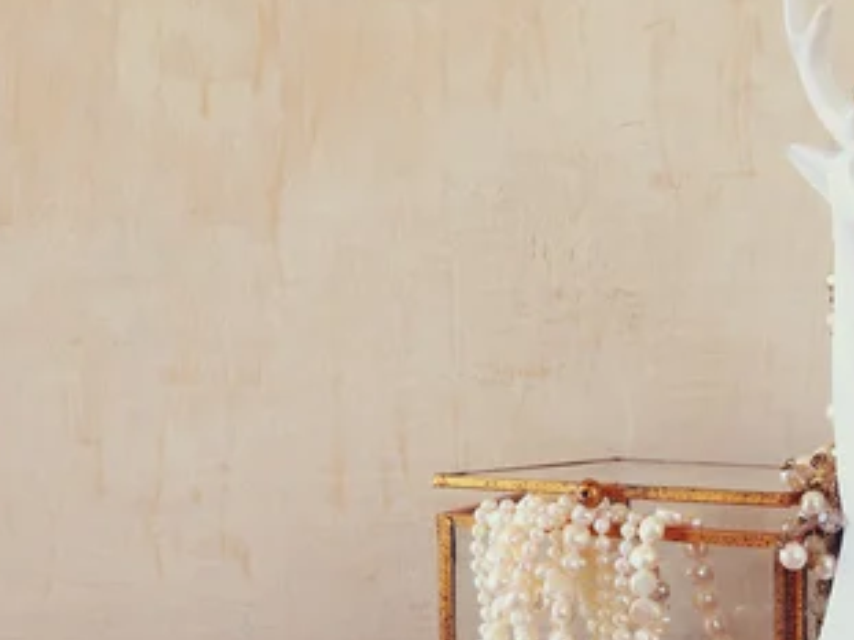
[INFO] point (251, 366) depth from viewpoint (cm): 99
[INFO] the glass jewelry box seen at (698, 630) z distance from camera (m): 0.86
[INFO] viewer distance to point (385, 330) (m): 0.99
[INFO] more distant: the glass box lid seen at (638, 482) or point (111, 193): point (111, 193)
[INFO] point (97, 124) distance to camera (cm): 99
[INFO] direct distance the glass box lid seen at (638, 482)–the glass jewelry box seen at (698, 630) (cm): 5
